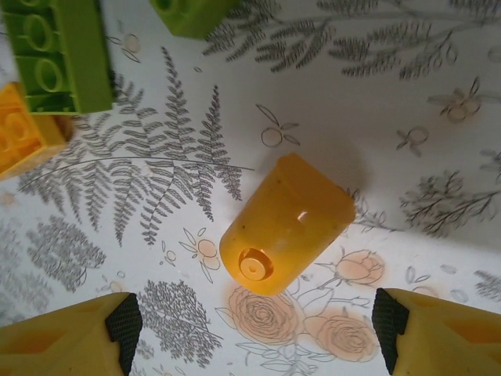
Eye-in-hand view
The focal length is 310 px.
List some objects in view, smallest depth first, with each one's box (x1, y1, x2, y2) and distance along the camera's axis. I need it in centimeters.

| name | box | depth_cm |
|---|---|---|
| orange plastic toy block | [220, 154, 355, 295] | 9.6 |
| green toy brick | [150, 0, 240, 39] | 10.0 |
| green toy brick | [0, 0, 114, 115] | 12.3 |
| orange plastic toy block | [0, 83, 67, 180] | 14.7 |

